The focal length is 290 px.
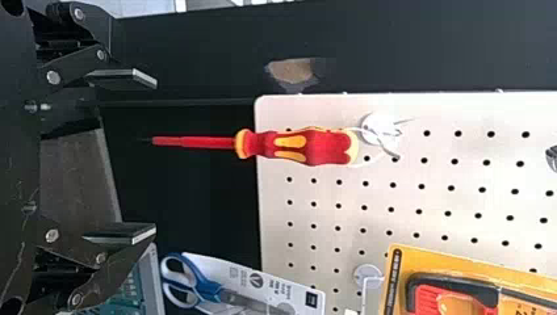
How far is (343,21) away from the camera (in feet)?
1.06

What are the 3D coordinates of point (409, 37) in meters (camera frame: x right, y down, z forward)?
(0.143, -0.131, 0.309)

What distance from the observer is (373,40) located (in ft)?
1.04

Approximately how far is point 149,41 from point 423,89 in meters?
0.36

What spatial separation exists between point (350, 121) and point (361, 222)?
12.0cm

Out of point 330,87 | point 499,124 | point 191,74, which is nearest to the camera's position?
point 499,124

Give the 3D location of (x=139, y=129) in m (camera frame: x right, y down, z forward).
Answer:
(-0.210, -0.041, 0.428)

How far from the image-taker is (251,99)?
33.2 cm

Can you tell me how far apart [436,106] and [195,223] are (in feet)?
1.21

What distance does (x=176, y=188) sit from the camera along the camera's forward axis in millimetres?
439

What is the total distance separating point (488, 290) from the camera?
0.24 m

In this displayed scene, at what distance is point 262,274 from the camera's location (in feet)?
1.00

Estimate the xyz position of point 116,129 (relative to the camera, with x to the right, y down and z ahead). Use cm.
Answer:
(-25.2, -4.2, 43.8)

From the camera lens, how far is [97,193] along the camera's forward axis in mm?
443

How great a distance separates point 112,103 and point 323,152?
0.32 meters

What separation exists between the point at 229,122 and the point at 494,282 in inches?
13.15

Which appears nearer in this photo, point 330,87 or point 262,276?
point 262,276

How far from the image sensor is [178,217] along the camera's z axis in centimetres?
45.2

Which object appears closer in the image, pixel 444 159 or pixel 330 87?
pixel 444 159

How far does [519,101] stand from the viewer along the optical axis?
0.874ft

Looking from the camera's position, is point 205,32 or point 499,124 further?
point 205,32

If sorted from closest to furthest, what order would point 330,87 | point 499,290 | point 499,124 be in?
point 499,290 < point 499,124 < point 330,87

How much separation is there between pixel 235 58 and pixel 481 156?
298 millimetres
